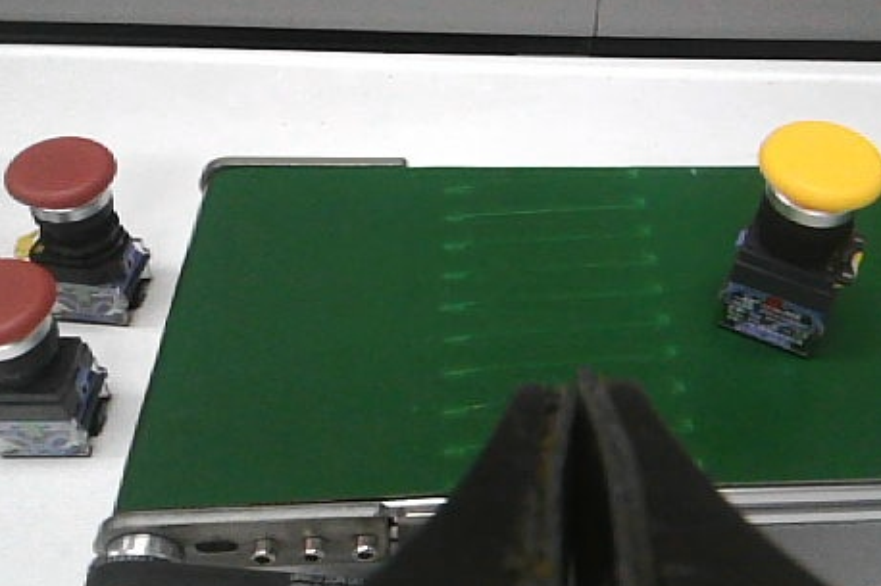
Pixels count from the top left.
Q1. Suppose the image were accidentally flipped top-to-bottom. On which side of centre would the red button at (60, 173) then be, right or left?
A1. left

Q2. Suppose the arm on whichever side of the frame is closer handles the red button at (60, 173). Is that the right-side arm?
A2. no

